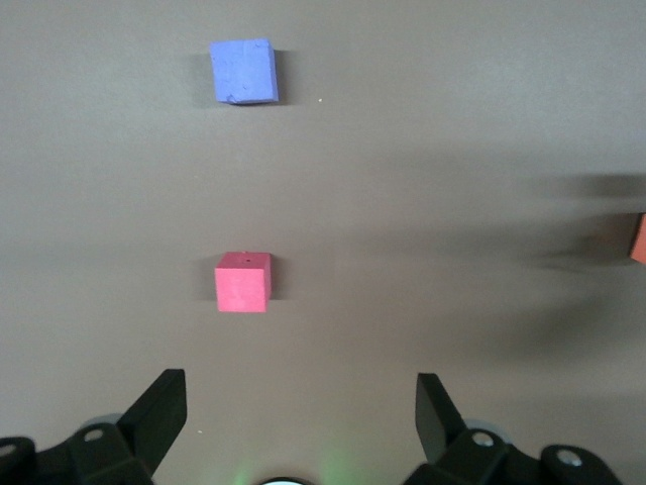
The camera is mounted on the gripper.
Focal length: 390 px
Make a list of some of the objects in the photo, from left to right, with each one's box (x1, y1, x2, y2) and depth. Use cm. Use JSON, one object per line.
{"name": "blue cube", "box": [210, 38, 279, 104], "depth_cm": 40.8}
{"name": "pink cube", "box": [215, 252, 272, 312], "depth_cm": 48.0}

